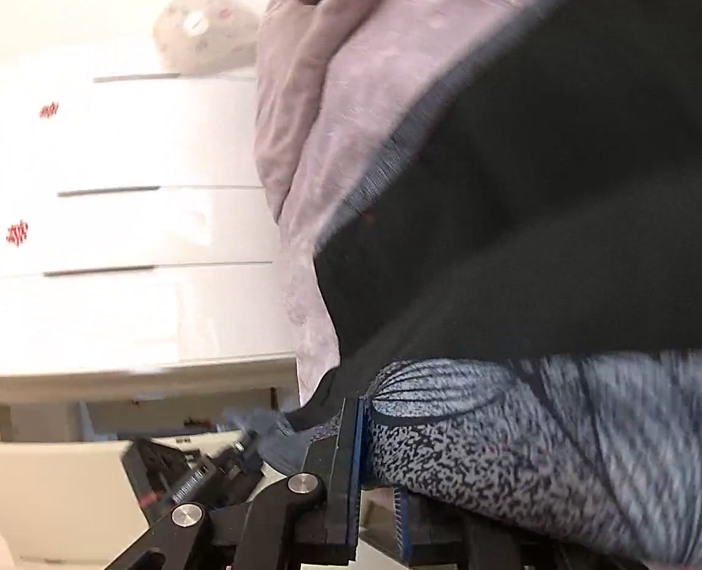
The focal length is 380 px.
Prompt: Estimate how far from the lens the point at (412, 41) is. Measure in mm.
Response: Roughly 334 millimetres

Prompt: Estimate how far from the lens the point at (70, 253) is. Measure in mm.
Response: Roughly 1282 millimetres

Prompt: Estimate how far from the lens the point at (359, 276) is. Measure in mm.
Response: Roughly 440 millimetres

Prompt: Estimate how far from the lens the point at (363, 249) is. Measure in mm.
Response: Roughly 429 millimetres

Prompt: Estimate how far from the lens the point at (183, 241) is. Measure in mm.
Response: Roughly 1501 millimetres

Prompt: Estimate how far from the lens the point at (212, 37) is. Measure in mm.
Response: Roughly 1567 millimetres

